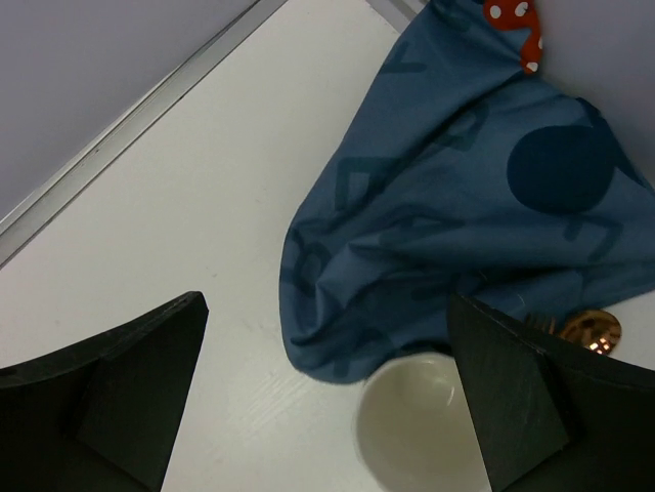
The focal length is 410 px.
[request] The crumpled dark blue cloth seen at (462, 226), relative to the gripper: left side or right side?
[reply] right
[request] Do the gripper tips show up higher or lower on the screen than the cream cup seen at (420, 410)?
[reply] higher
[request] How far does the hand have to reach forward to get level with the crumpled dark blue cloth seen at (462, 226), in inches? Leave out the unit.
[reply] 4.6
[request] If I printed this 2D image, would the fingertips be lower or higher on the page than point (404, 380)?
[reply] higher
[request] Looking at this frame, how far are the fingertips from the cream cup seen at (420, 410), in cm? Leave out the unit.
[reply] 11.8
